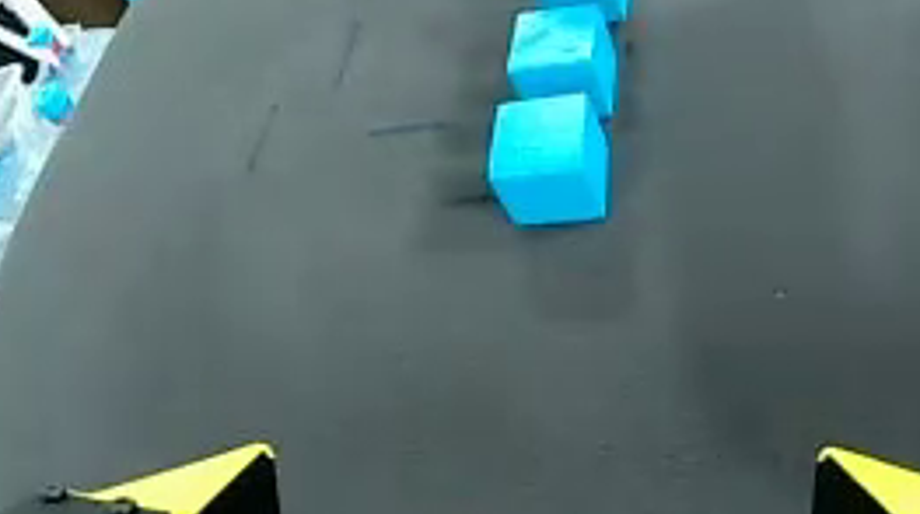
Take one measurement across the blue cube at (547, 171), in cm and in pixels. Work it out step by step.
True span ~ 3.9 cm
Edge pixels: (547, 99), (547, 222)
Span in the image = 222 - 99 = 123 px
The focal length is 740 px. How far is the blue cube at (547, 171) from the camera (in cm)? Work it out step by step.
Distance from the camera = focal length * true span / span in the image = 740 * 3.9 / 123 = 23.5 cm
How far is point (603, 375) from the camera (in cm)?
20.6
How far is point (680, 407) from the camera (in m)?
0.195
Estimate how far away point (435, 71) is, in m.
0.302
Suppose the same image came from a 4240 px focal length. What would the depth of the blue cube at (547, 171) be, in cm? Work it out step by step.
Distance from the camera = focal length * true span / span in the image = 4240 * 3.9 / 123 = 134.4 cm
